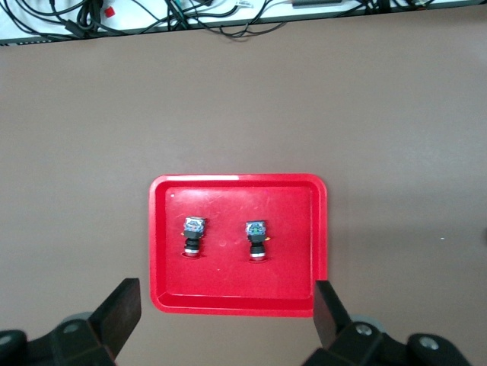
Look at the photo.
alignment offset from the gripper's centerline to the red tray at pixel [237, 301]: left by 0.01 m, down by 0.20 m
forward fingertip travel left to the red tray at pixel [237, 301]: 0.39 m
